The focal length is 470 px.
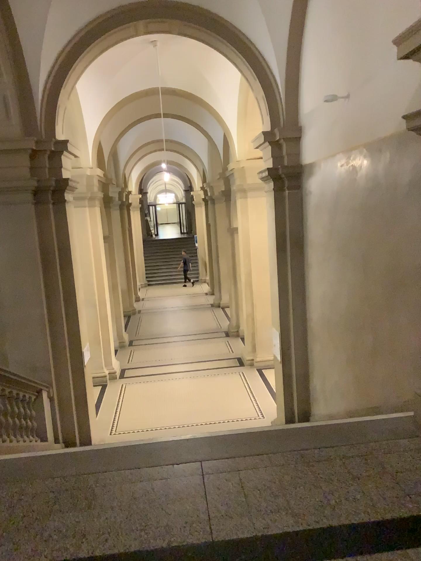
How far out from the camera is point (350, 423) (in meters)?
3.09

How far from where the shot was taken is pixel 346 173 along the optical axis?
182 inches

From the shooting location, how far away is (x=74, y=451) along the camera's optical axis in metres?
2.96

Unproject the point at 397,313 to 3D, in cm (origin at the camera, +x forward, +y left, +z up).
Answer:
(398, -158, -29)

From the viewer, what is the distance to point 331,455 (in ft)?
9.02

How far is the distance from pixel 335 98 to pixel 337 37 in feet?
1.76

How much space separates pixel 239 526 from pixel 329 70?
407cm

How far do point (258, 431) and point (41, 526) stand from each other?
1.39 m

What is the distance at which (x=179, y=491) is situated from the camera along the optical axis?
2496 millimetres

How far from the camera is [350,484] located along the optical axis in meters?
2.45

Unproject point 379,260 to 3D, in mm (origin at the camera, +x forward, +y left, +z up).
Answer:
(4109, -1477, 159)

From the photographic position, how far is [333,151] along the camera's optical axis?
4723 mm

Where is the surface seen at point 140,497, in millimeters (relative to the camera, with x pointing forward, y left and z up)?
(2459, 374, -1151)

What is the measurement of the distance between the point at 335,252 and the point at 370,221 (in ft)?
2.68

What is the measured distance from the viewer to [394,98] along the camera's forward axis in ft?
11.9

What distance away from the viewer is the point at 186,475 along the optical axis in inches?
104

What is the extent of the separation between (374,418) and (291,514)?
119cm
